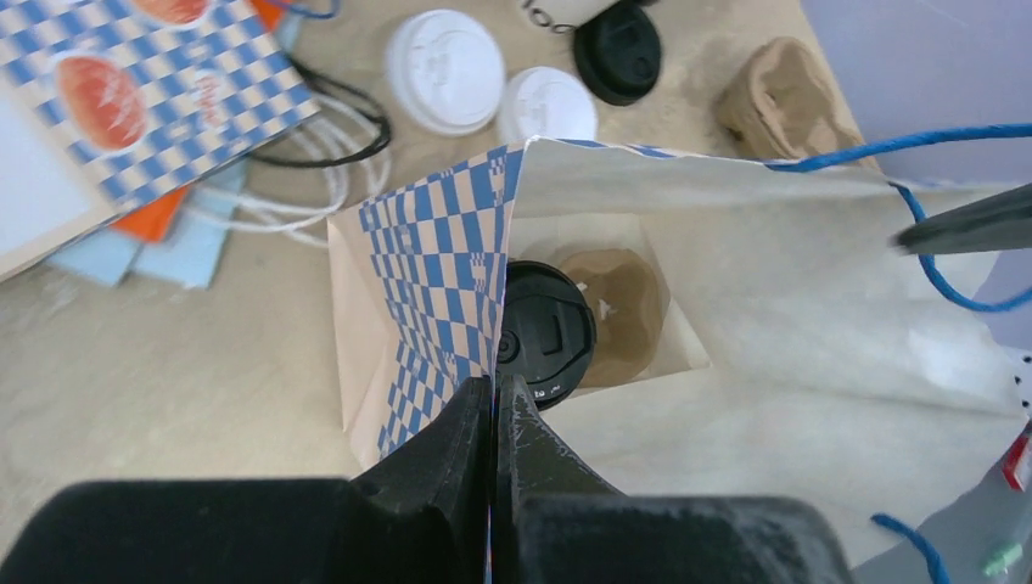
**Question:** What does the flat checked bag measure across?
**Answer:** around 36mm

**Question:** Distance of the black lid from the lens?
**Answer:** around 450mm

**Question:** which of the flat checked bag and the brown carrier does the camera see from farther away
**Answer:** the brown carrier

